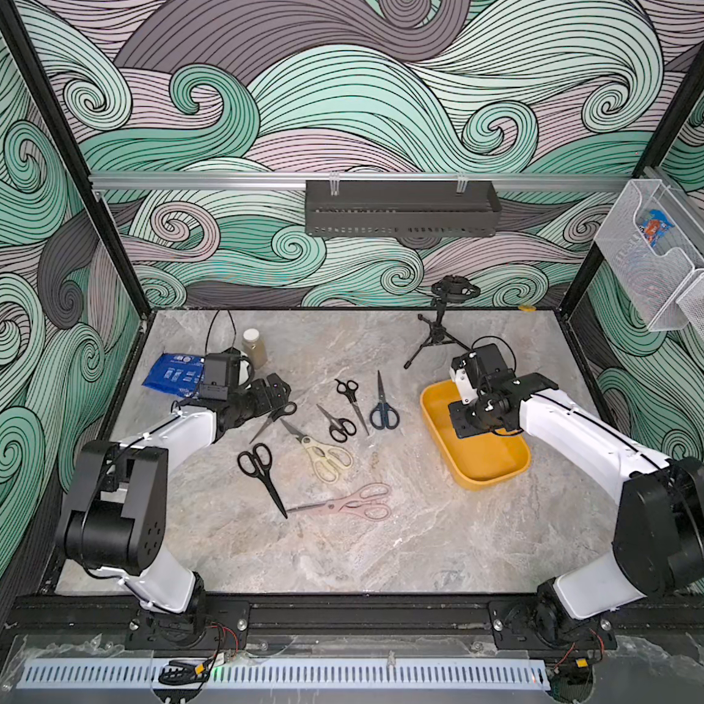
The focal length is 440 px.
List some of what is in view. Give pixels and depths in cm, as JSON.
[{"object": "cream kitchen scissors", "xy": [326, 460], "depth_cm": 93.8}, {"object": "large black scissors", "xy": [257, 463], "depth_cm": 94.0}, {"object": "pink scissors", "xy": [363, 502], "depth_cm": 88.5}, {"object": "black base rail", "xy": [88, 618], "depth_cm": 76.0}, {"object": "small spice bottle", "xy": [255, 348], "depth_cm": 104.8}, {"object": "black mini tripod", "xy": [452, 288], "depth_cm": 88.6}]
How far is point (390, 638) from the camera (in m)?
0.736
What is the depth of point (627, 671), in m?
0.711
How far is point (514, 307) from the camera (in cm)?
126.5
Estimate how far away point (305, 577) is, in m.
0.803
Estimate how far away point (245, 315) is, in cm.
123.8
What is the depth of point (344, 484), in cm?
91.2
